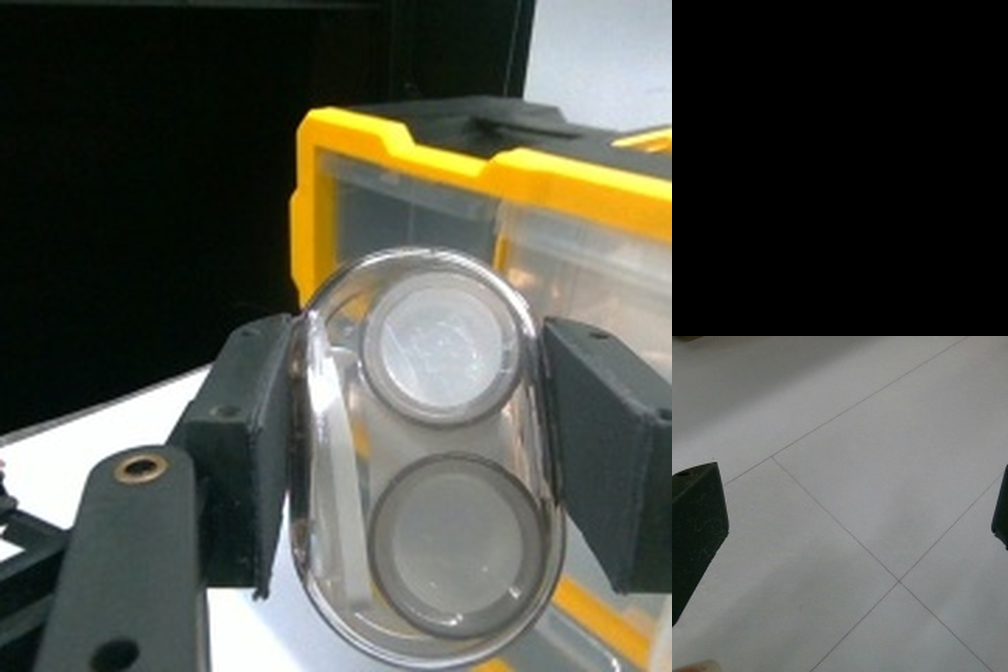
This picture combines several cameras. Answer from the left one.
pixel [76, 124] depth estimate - 1.144 m
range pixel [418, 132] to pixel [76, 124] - 1.040 m
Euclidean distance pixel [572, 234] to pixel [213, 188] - 1.233 m
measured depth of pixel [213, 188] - 1.364 m
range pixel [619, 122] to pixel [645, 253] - 1.626 m
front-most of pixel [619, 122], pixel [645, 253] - pixel [645, 253]
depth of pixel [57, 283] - 1.240 m
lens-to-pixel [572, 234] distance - 0.219 m
